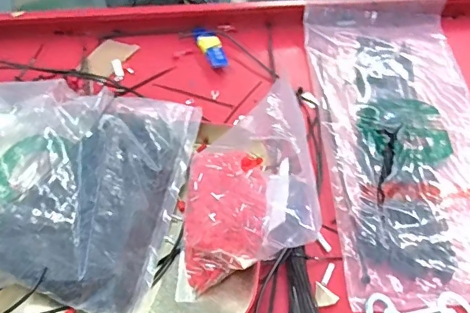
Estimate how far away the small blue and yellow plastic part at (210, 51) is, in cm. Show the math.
Edge pixels: (199, 28), (224, 67)
Actual size: about 5.3 cm
Size in the image = sqrt((224 - 199)^2 + (67 - 28)^2) = 46 px
Focal length: about 480 px
Depth = focal length * actual size / size in the image = 480 * 5.3 / 46 = 55.3 cm
